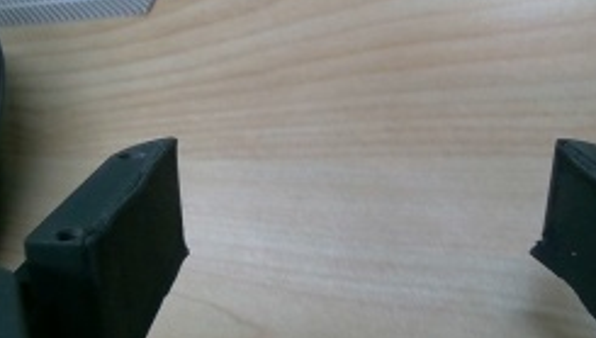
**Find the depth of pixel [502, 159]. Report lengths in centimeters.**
Roughly 13.5 cm.

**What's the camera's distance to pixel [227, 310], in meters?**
That's 0.140 m.

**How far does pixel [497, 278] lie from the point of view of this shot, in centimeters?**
Around 12.1 cm.

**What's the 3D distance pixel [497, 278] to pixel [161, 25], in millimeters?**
Best guess: 154 mm.

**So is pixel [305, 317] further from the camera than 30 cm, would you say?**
Nope.

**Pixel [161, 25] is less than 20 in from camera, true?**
Yep.

